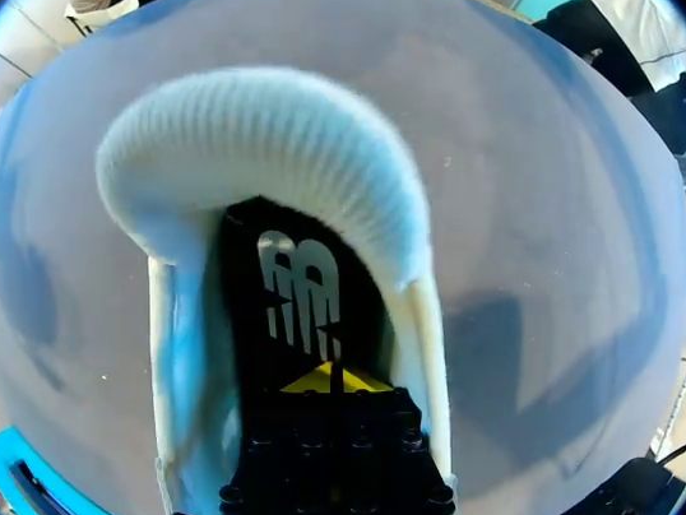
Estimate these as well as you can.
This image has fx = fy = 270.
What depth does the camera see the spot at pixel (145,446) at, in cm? 12.3 cm
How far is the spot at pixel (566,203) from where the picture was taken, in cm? 15.1 cm
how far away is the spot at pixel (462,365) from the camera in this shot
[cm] 14.0 cm
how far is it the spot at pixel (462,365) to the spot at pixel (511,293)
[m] 0.054 m
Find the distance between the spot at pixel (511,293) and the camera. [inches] 5.7 in
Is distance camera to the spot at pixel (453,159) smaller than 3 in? no
